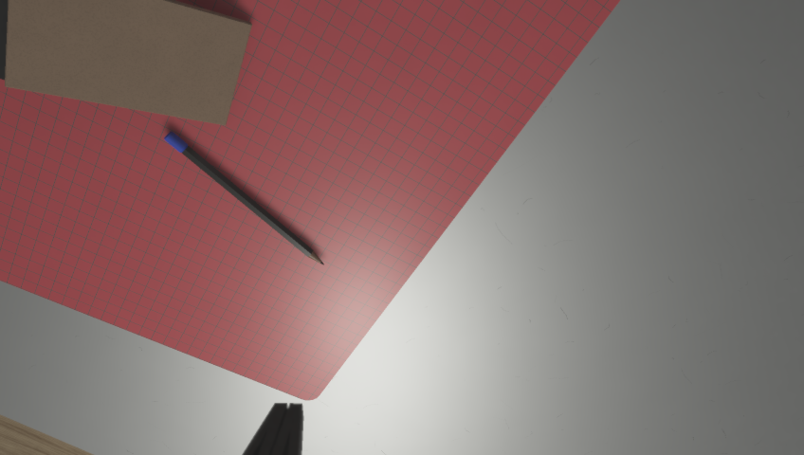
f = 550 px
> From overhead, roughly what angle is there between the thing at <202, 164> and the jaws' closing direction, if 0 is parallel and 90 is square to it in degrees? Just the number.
48
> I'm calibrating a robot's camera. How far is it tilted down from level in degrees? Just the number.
59
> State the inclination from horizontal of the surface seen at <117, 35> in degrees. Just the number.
25
